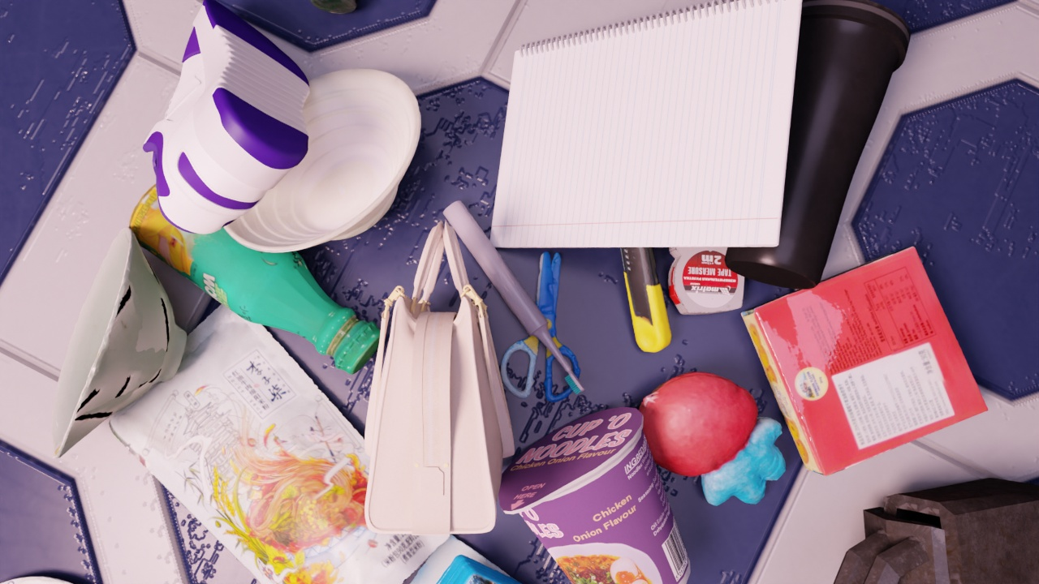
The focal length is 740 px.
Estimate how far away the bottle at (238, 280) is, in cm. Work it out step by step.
Endpoints: (132, 212), (377, 343)
Real size ~ 22.2 cm
Size in the image = sqrt((377 - 132)**2 + (343 - 212)**2) = 278 px
Depth = focal length * real size / size in the image = 740 * 22.2 / 278 = 59.1 cm
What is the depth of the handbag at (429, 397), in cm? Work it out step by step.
Endpoints: (439, 222), (447, 534)
Real size ~ 22.1 cm
Size in the image = sqrt((447 - 439)**2 + (534 - 222)**2) = 312 px
Depth = focal length * real size / size in the image = 740 * 22.1 / 312 = 52.4 cm
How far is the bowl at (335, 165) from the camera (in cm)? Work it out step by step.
Endpoints: (389, 72), (283, 252)
Real size ~ 16.5 cm
Size in the image = sqrt((389 - 283)**2 + (252 - 72)**2) = 209 px
Depth = focal length * real size / size in the image = 740 * 16.5 / 209 = 58.4 cm
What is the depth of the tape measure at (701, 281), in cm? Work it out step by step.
Endpoints: (668, 281), (744, 281)
Real size ~ 6.4 cm
Size in the image = 744 - 668 = 76 px
Depth = focal length * real size / size in the image = 740 * 6.4 / 76 = 62.3 cm
